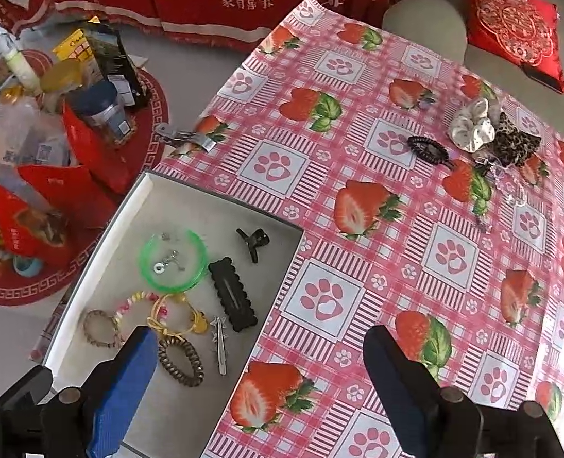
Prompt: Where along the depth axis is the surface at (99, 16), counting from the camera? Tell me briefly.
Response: About 1.222 meters.

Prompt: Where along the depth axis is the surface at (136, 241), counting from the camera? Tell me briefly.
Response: About 0.356 meters.

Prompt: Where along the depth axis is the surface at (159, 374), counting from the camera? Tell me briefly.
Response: About 0.294 meters.

